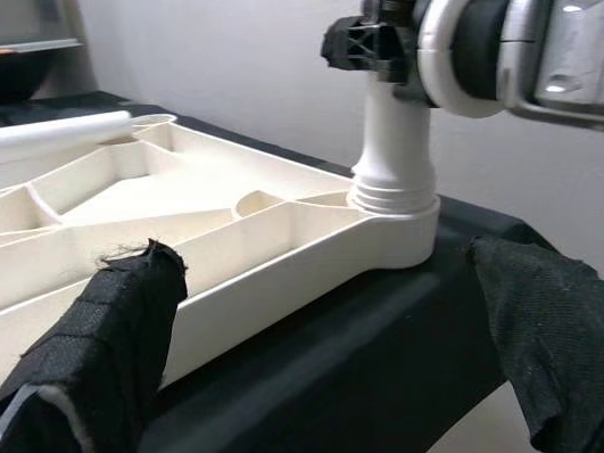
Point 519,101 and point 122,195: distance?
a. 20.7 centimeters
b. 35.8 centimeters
b
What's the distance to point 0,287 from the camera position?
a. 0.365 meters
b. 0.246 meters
b
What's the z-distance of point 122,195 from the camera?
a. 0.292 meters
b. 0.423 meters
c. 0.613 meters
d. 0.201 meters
b
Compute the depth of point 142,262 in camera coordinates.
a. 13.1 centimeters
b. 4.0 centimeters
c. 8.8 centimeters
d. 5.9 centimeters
c
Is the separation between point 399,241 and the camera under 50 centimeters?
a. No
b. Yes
b
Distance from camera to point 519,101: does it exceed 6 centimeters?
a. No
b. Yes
b
